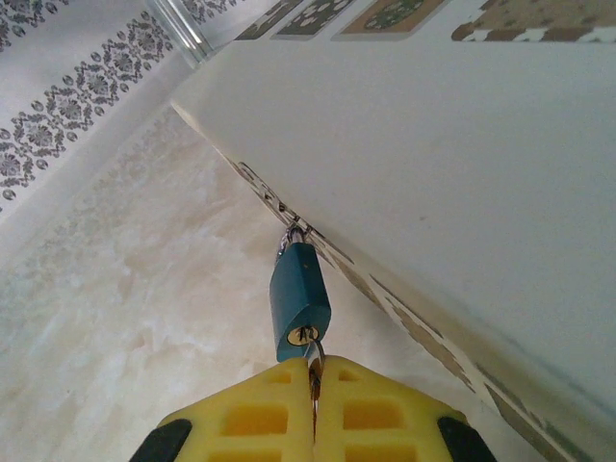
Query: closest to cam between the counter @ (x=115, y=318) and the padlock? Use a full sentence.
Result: Between the counter and the padlock, the one closer to the camera is the padlock.
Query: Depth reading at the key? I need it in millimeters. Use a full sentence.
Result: The picture puts the key at a depth of 83 mm.
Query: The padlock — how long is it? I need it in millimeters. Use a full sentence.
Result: The longest visible dimension of the padlock is 37 mm.
